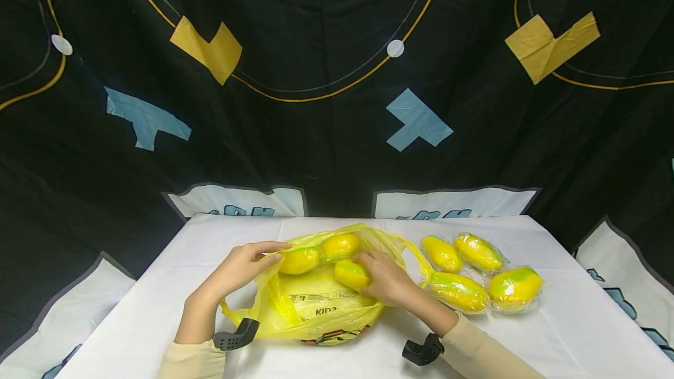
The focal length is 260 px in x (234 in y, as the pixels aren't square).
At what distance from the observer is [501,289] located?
19.09 inches

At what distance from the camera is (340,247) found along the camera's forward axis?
55.9 cm

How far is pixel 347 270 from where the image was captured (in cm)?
51.3

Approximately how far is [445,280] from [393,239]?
128 mm

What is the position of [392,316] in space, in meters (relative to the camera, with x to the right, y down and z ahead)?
(0.092, 0.275, 0.493)

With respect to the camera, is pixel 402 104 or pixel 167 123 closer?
pixel 402 104

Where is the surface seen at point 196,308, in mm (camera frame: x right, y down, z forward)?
(-197, 177, 340)

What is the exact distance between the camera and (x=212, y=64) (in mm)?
478

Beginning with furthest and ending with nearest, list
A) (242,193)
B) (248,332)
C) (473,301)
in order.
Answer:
(242,193) → (473,301) → (248,332)

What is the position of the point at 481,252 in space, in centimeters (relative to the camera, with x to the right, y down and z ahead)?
(29.7, 15.4, 55.2)

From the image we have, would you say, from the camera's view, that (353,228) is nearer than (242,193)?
Yes

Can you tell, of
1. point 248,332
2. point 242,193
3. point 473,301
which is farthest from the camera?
point 242,193

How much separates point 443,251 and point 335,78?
1.452 ft

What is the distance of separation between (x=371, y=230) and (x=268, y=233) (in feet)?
1.023

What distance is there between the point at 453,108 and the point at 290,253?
461 mm

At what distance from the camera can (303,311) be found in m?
0.493

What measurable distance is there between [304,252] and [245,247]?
13.6 centimetres

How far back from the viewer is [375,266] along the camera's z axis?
44.5 cm

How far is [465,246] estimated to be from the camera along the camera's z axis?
56.7 centimetres

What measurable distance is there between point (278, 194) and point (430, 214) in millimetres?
424

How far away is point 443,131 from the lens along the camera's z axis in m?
0.543

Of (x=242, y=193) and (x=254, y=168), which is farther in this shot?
(x=242, y=193)

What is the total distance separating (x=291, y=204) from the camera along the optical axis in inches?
28.06
